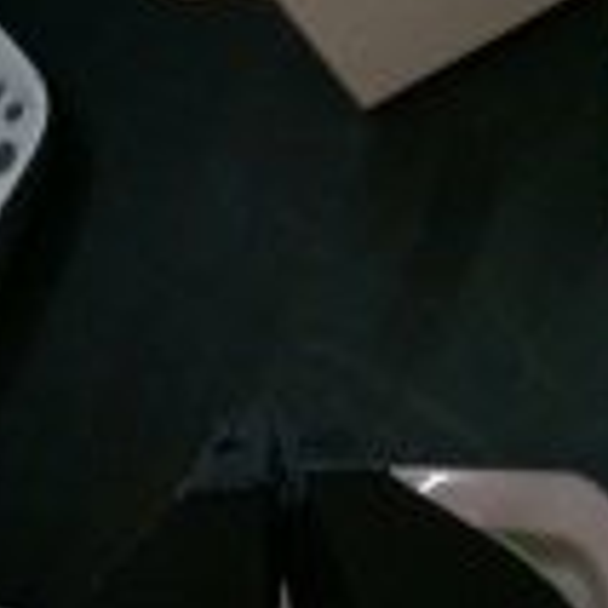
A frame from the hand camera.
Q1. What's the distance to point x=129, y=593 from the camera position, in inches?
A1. About 3.5 inches

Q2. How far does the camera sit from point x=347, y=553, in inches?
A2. About 3.8 inches

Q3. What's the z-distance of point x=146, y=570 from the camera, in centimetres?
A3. About 9.3 centimetres

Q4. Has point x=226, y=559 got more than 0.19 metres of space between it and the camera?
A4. No

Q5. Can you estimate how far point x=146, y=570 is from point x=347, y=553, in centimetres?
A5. About 2.1 centimetres

